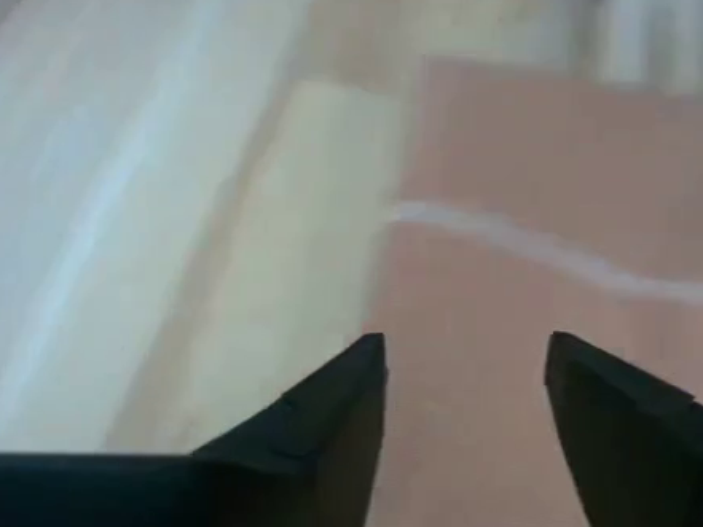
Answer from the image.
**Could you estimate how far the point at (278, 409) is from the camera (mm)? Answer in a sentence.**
The point at (278, 409) is at a depth of 71 mm.

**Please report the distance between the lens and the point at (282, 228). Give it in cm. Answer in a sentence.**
From the viewpoint of this photo, the point at (282, 228) is 19.9 cm away.

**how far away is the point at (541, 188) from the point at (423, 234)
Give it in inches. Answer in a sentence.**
Taking depth into account, the point at (423, 234) and the point at (541, 188) are 2.2 in apart.

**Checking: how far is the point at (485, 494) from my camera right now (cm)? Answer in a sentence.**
The range from the camera to the point at (485, 494) is 16.2 cm.

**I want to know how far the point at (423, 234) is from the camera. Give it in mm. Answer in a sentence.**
The estimated depth of the point at (423, 234) from the camera is 200 mm.

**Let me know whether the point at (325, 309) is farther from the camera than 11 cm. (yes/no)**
Yes

